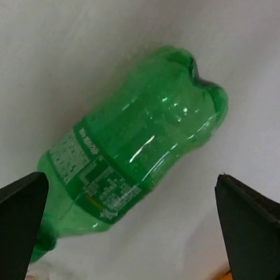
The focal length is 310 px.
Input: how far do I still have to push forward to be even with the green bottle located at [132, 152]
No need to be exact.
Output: About 2 centimetres, forward only.
